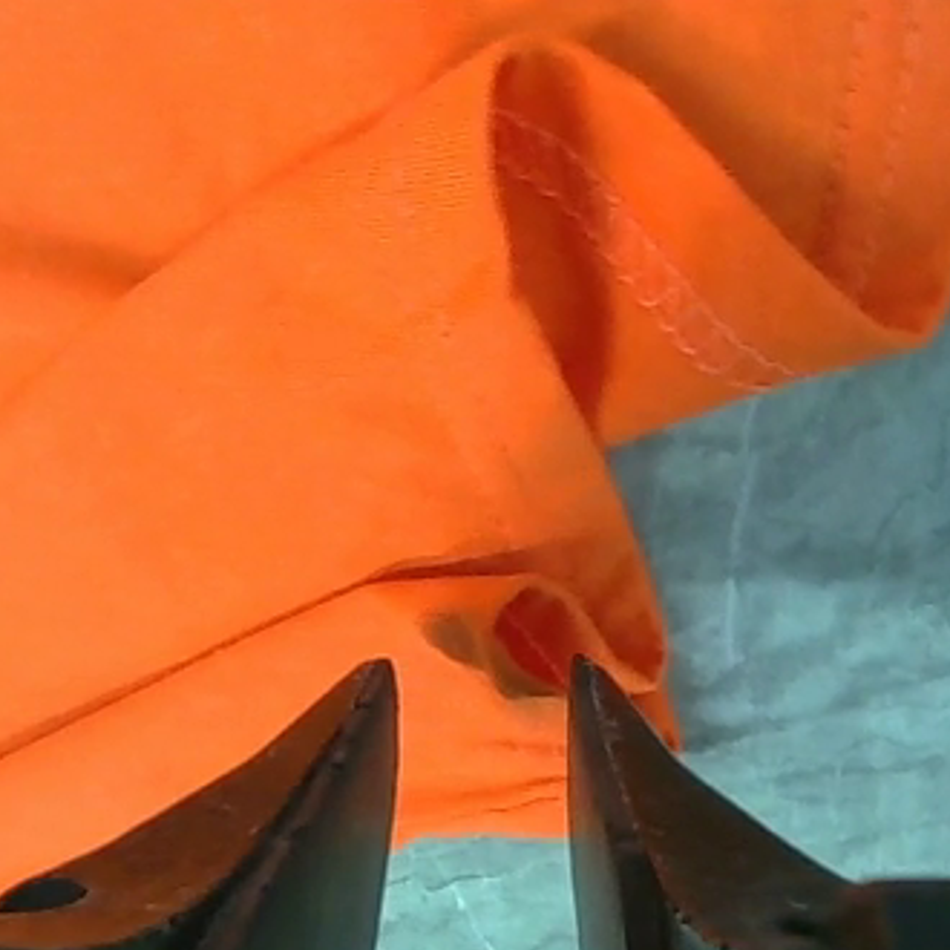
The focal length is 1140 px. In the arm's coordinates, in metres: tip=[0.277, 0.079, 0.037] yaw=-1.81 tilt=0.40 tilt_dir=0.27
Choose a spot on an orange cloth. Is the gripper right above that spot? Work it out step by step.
Orange cloth: pixel (133, 283)
Spot straight below the gripper: (507, 615)
Offset right in the picture ≈ -0.053 m
Offset up in the picture ≈ 0.045 m
Picture right, in the arm's axes = (cos(yaw), sin(yaw)) = (cos(-1.81), sin(-1.81)) = (-0.237, -0.972)
Picture up, in the arm's axes = (-sin(yaw), cos(yaw)) = (0.972, -0.237)
Move = offset right × picture right + offset up × picture up = -0.053 × (-0.237, -0.972) + 0.045 × (0.972, -0.237) = (0.056, 0.041) m
Target = tip + move = (0.277, 0.079) + (0.056, 0.041) = (0.333, 0.120) m
Distance to move = √(0.056² + 0.041²) = 0.069 m
Lined up (within 0.02 m)? 0.069 ≥ 0.02, so no
